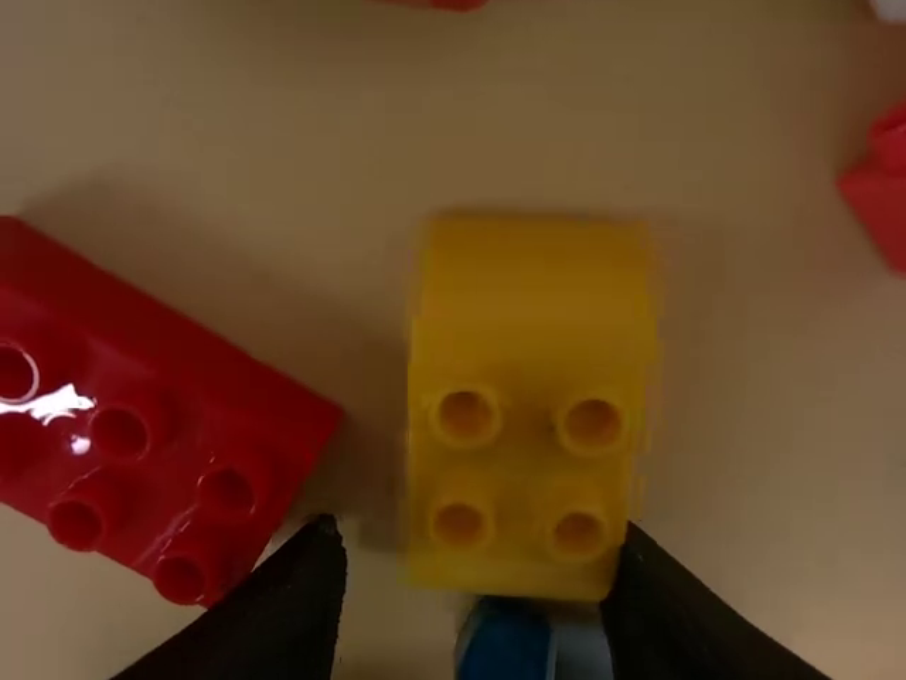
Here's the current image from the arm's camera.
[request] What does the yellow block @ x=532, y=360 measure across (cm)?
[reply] 3.2 centimetres
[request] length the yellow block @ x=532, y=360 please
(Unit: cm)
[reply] 5.7 centimetres
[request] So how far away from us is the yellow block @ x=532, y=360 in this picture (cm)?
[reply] 7.2 centimetres
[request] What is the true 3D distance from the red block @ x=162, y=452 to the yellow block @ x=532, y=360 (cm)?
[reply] 5.5 centimetres
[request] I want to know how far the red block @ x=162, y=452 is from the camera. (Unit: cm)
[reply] 8.0 centimetres
